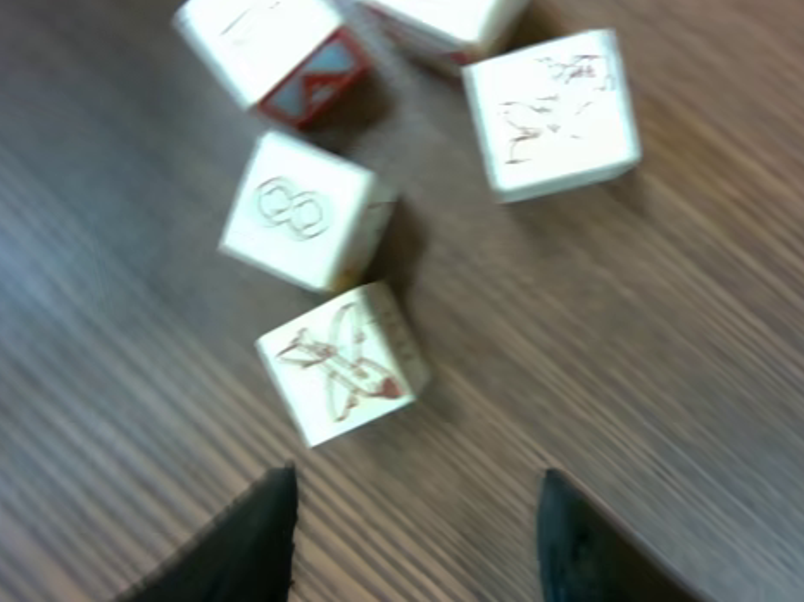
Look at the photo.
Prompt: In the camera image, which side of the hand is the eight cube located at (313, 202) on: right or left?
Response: left

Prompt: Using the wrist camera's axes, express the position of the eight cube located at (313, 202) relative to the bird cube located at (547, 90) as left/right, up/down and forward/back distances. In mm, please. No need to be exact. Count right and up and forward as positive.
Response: (-53, -23, 9)

